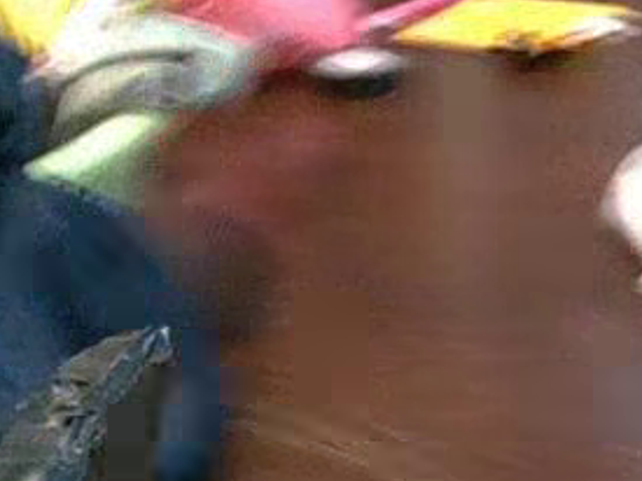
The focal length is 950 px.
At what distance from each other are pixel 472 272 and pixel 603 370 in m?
0.09

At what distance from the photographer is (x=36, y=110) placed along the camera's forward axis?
315mm

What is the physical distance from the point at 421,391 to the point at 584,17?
0.46 m

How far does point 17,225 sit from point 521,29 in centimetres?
52.2

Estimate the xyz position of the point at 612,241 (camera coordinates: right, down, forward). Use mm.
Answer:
(137, 0, 438)

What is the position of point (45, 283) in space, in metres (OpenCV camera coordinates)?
(-0.078, 0.012, 0.274)

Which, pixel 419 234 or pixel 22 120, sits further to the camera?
pixel 419 234

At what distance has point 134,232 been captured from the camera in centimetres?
32.4

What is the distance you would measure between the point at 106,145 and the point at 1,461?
26.1 centimetres

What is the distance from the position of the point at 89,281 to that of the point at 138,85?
0.300ft

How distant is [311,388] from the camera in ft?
1.22

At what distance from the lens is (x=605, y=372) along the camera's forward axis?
0.37 meters

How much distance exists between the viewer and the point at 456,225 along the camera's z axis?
46.6 centimetres

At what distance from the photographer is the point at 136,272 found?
0.32 metres

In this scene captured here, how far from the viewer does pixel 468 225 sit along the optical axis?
465 mm

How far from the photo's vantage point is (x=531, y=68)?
0.63 metres

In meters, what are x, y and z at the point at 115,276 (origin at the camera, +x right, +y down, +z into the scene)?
(-0.065, 0.011, 0.305)

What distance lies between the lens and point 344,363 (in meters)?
0.39
